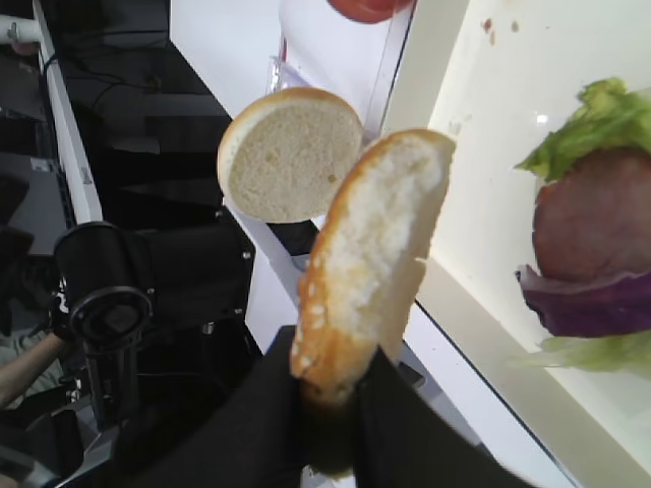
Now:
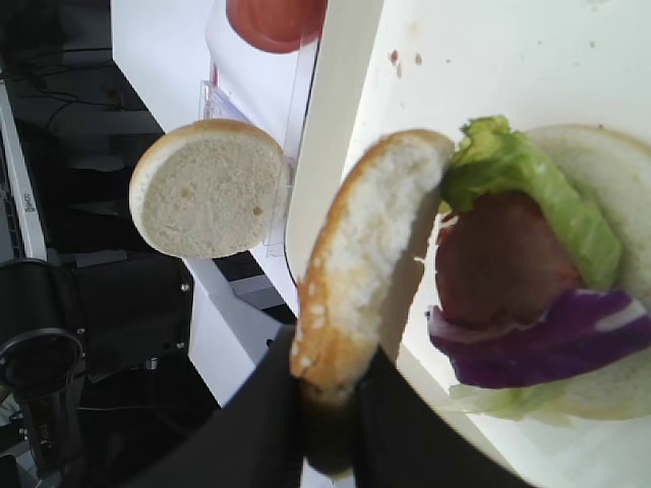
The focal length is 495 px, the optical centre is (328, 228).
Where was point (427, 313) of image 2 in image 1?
[517, 272]
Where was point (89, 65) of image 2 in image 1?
[134, 47]
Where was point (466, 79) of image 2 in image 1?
[569, 43]
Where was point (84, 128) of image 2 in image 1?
[128, 109]
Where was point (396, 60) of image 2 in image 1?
[489, 28]
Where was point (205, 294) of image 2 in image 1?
[267, 261]
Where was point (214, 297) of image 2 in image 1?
[274, 264]
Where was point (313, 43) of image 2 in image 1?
[405, 10]
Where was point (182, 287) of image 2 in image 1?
[244, 255]
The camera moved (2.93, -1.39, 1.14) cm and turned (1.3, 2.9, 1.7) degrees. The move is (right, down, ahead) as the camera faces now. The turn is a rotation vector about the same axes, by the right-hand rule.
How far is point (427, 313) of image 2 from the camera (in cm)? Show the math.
In image 1: (517, 272)
Lens distortion: small
Without the rotation = (517, 272) rotated by (-1.3, -2.9, -1.7) degrees = (491, 277)
Disparity in x = 491 − 427 = 64 px
Pixels from centre = 491 − 328 = 163 px
Depth = (focal length × move right − pixels from centre × move ahead) ÷ disparity = (495 × 2.93 − 163 × 1.14) ÷ 64 = (1450.35 − 185.82) ÷ 64 = 1264.53 ÷ 64 = 19.8 cm
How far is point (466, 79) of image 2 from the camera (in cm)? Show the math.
In image 1: (569, 43)
Lens distortion: small
Without the rotation = (569, 43) rotated by (-1.3, -2.9, -1.7) degrees = (532, 53)
Disparity in x = 532 − 466 = 66 px
Pixels from centre = 532 − 328 = 204 px
Depth = (focal length × move right − pixels from centre × move ahead) ÷ disparity = (495 × 2.93 − 204 × 1.14) ÷ 66 = (1450.35 − 232.56) ÷ 66 = 1217.79 ÷ 66 = 18.5 cm
